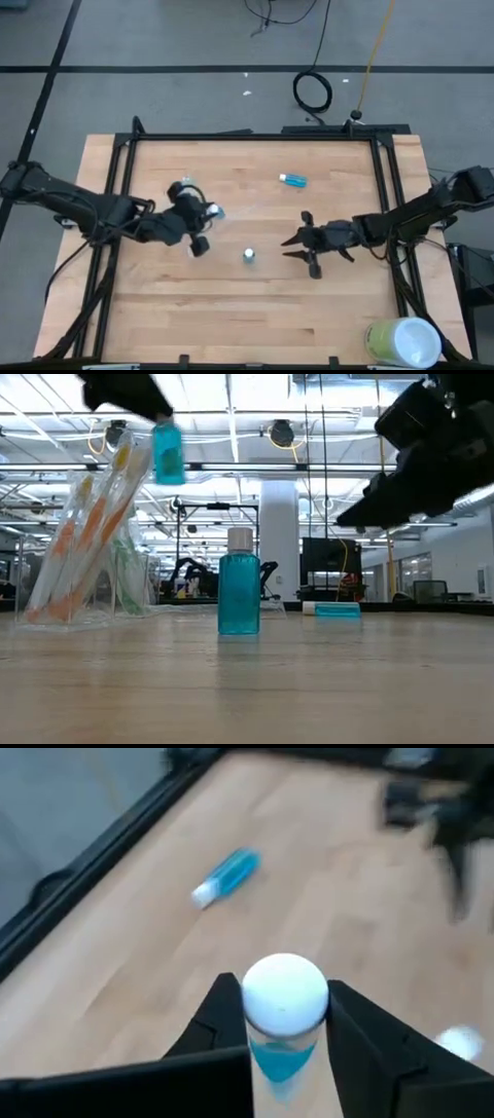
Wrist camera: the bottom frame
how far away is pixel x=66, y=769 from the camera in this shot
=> 104.0 in.
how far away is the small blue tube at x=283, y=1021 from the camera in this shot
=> 3.1 in.
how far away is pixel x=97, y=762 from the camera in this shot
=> 103.5 in.
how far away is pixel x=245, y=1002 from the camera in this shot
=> 4.1 in.
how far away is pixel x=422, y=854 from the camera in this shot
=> 18.5 in.
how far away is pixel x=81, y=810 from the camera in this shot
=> 90.5 in.
